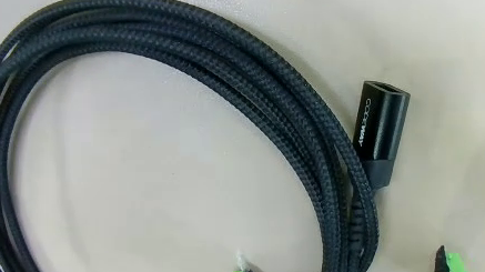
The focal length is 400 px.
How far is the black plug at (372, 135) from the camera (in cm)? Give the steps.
Real size ≈ 1.5 cm
Edges: (354, 132), (400, 141)
Size in pixels = √((400 - 354)² + (141 - 132)²) = 47 px
Depth = focal length × real size / size in pixels = 400 × 1.5 / 47 = 12.8 cm
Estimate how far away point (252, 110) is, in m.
0.123
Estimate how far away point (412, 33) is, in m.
0.119
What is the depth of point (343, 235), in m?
0.134
